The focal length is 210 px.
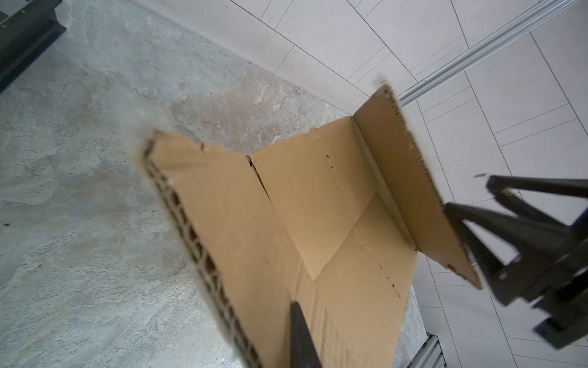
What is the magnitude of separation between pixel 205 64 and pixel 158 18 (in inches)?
3.67

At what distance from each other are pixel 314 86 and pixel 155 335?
2.105ft

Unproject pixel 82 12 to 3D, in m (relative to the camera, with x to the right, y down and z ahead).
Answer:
(-0.274, -0.234, 0.279)

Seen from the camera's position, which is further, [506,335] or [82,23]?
[506,335]

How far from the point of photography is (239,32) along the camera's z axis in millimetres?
431

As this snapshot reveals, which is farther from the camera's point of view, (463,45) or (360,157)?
(463,45)

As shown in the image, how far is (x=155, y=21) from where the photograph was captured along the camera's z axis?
34.6cm

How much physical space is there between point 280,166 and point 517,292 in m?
0.193

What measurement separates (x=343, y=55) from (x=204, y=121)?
1.356 feet

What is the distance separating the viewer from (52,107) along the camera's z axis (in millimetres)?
230

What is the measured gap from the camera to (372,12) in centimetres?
44.6

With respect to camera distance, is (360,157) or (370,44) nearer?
(360,157)

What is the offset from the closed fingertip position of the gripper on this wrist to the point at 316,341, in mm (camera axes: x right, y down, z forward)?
(19, 26, 23)

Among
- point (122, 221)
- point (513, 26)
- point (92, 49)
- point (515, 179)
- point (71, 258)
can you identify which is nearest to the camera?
point (515, 179)

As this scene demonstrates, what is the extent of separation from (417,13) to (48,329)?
768mm

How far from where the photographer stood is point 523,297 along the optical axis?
14.6 cm

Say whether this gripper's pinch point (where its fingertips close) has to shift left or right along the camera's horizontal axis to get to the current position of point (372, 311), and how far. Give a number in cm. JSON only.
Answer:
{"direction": "right", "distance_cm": 8.1}

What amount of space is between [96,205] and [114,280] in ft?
0.263

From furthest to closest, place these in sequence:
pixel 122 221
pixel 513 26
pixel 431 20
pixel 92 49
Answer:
pixel 513 26 → pixel 431 20 → pixel 92 49 → pixel 122 221

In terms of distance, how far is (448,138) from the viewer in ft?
2.127

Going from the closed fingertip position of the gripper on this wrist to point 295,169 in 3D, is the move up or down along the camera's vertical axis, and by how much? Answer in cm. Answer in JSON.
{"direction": "up", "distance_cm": 7.2}

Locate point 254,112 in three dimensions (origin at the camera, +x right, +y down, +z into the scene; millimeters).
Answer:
(-65, -164, 430)

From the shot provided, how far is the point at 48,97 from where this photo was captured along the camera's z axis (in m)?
0.231

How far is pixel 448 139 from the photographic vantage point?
25.58 inches

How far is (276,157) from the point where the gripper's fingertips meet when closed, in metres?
0.106

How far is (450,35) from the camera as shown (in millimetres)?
535

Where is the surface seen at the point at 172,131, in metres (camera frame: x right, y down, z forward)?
(-0.168, -0.091, 0.307)
